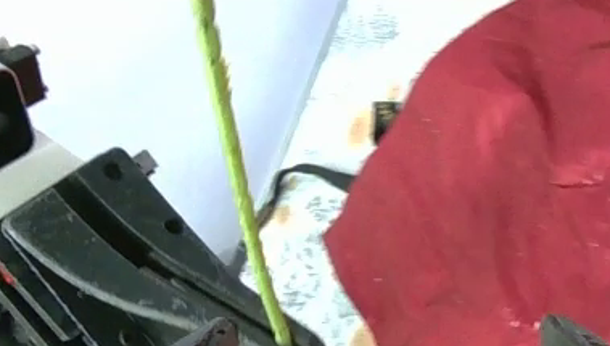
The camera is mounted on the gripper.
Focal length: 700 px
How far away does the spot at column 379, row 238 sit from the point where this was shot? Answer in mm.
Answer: About 590 millimetres
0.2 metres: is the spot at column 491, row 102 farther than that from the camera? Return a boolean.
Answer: True
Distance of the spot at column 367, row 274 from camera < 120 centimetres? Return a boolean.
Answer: True
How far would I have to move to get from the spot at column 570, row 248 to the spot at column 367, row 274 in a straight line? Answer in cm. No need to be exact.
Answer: About 20 centimetres
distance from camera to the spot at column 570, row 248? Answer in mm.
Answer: About 432 millimetres
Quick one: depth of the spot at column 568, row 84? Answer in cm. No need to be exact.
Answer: About 47 centimetres
